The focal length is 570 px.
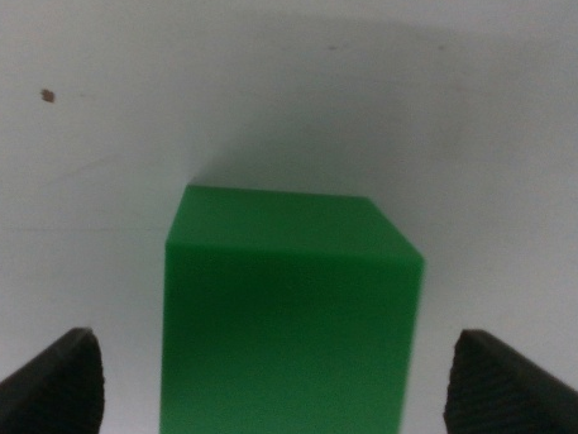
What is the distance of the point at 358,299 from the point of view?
0.121m

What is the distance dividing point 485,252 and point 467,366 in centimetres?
6.2

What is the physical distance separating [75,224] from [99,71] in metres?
0.041

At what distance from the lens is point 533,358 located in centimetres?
18.0

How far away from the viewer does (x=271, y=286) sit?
11.7 centimetres

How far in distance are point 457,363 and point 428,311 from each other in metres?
0.057

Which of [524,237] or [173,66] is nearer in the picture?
[173,66]

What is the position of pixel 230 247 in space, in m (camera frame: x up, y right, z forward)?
(-0.006, -0.012, 0.114)

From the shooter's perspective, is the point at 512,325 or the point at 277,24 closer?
the point at 277,24

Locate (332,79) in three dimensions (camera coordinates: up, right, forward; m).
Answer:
(0.035, 0.011, 0.147)

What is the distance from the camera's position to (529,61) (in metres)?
0.153

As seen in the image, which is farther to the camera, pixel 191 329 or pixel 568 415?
pixel 191 329

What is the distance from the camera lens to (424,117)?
153mm

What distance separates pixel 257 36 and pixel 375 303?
72 millimetres

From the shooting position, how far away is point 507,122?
0.156 m

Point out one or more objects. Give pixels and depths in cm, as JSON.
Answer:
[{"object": "green cube", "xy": [290, 314], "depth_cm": 11.9}]

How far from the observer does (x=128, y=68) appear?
143mm

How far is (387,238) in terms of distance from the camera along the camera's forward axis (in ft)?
0.466
